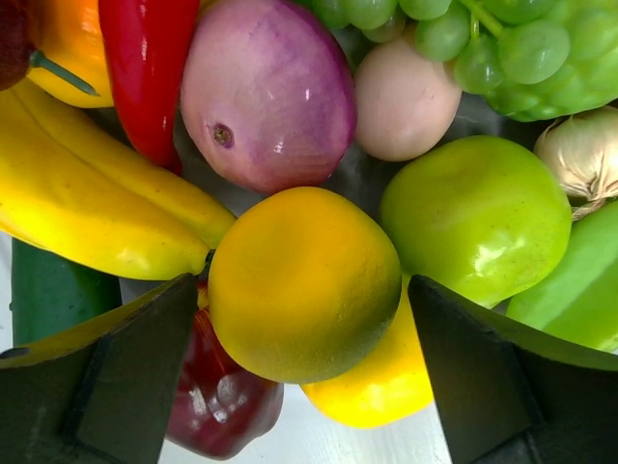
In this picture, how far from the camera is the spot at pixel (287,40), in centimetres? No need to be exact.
The spot at pixel (287,40) sits about 13 centimetres away.

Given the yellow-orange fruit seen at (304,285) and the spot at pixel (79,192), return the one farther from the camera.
The spot at pixel (79,192) is the more distant one.

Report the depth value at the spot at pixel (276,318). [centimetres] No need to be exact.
Approximately 12 centimetres.

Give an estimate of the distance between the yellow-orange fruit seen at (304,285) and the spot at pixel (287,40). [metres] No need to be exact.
Roughly 0.08 metres.

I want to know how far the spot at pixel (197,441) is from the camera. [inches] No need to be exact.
Close to 7 inches.

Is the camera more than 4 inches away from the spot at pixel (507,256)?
Yes

